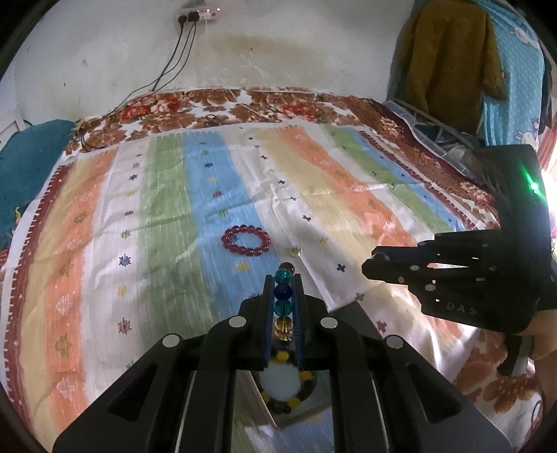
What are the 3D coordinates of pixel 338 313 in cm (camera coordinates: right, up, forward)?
(6.3, -9.2, 21.9)

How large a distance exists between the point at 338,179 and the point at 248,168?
9.00 inches

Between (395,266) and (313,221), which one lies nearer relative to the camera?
(395,266)

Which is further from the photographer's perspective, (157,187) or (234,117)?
(234,117)

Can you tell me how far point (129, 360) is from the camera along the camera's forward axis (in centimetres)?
17.5

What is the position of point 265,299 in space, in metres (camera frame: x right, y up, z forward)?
(-0.008, -0.031, 0.092)

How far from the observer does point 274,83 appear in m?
0.856

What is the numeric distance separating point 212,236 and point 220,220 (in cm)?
4.0

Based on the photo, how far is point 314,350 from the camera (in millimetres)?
62

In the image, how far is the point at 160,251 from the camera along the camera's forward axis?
0.303 metres

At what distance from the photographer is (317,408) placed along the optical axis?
7.17 inches

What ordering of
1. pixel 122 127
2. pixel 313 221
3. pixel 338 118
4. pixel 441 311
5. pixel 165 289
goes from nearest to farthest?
1. pixel 441 311
2. pixel 165 289
3. pixel 313 221
4. pixel 122 127
5. pixel 338 118

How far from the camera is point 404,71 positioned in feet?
2.874

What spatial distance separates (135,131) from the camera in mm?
561

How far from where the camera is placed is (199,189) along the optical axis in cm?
41.8

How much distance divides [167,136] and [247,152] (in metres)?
0.285

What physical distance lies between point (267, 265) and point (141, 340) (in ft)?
0.702
